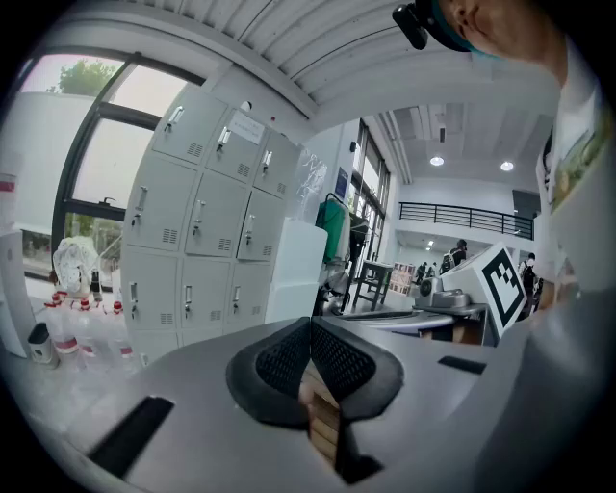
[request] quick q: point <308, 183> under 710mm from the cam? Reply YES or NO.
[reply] NO
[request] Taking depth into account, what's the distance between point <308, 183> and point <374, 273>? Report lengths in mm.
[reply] About 1910mm.
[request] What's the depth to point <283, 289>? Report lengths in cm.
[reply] It's about 104.7cm away.
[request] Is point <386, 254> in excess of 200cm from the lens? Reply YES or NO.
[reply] YES
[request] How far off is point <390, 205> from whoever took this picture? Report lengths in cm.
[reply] It's about 511.2cm away.
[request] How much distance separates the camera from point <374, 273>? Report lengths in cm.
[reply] Looks like 236.6cm.
